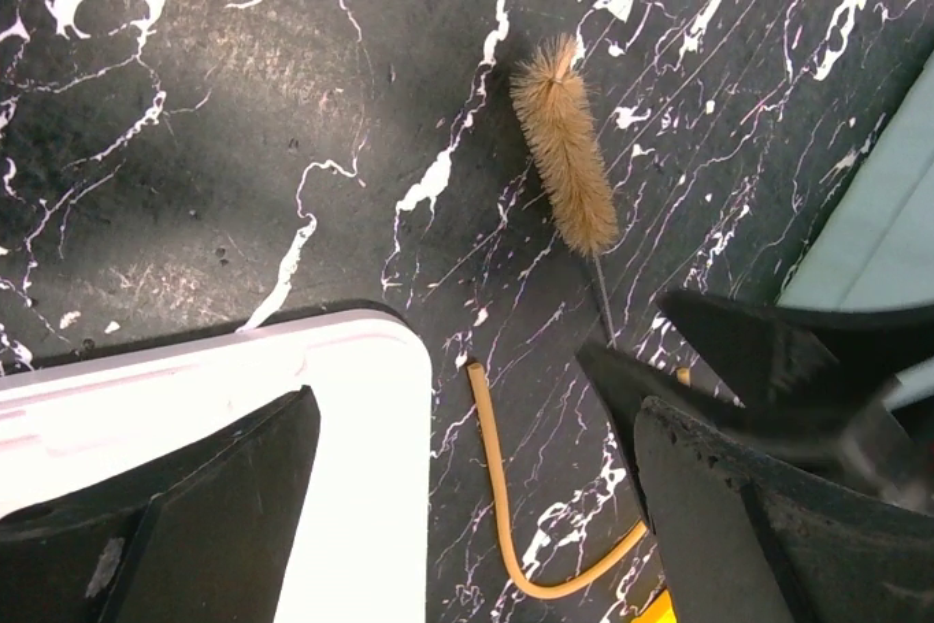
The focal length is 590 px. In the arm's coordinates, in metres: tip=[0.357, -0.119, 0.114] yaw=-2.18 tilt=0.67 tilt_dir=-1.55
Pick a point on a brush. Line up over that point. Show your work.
Brush: pixel (549, 96)
Spot straight below the gripper: (333, 275)
Offset right in the picture ≈ 0.076 m
Offset up in the picture ≈ 0.060 m
Picture right, in the arm's axes = (cos(yaw), sin(yaw)) = (cos(-2.18), sin(-2.18)) = (-0.572, -0.820)
Picture up, in the arm's axes = (-sin(yaw), cos(yaw)) = (0.820, -0.572)
Move = offset right × picture right + offset up × picture up = 0.076 × (-0.572, -0.820) + 0.060 × (0.820, -0.572) = (0.006, -0.097) m
Goal = tip + move = (0.357, -0.119) + (0.006, -0.097) = (0.363, -0.216) m
Length of the move = √(0.006² + (-0.097)²) = 0.097 m
Lined up to begin with (within 0.02 m)? 0.097 ≥ 0.02, so no
